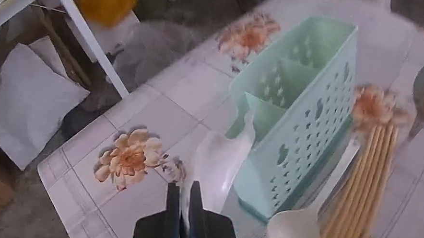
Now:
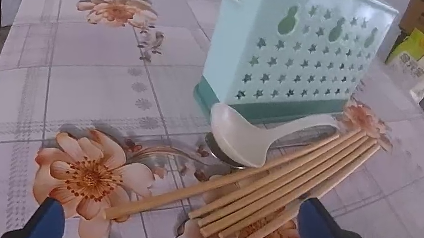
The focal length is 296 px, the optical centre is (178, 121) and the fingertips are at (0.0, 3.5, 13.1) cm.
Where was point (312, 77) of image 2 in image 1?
[318, 142]
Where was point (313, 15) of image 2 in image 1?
[297, 128]
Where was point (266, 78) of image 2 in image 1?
[287, 182]
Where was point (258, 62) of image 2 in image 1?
[277, 185]
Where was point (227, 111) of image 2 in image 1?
[277, 232]
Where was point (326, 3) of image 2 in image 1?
[302, 110]
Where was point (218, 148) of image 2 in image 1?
out of view
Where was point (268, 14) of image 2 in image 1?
[263, 167]
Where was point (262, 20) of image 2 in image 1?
[261, 173]
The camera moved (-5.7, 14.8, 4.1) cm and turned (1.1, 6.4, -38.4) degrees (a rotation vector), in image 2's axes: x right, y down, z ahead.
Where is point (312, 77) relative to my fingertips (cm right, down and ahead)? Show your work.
Same point in image 1: (318, 142)
Lens distortion: too large to triangulate
Depth by eye ≈ 26.4 cm
Right of the camera ≈ 13.0 cm
Down from the camera ≈ -4.3 cm
Offset = (right, down, depth) - fingertips = (13.0, -4.3, 26.4) - (0.0, 3.5, 13.1) = (13.0, -7.8, 13.3) cm
Between the fingers? no
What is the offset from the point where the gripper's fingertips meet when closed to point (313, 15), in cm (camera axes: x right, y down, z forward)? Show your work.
Same point in image 1: (297, 128)
Lens distortion: too large to triangulate
Depth by eye ≈ 20.7 cm
Right of the camera ≈ 10.8 cm
Down from the camera ≈ -8.5 cm
Offset = (right, down, depth) - fingertips = (10.8, -8.5, 20.7) - (0.0, 3.5, 13.1) = (10.8, -12.0, 7.6) cm
Between the fingers? no
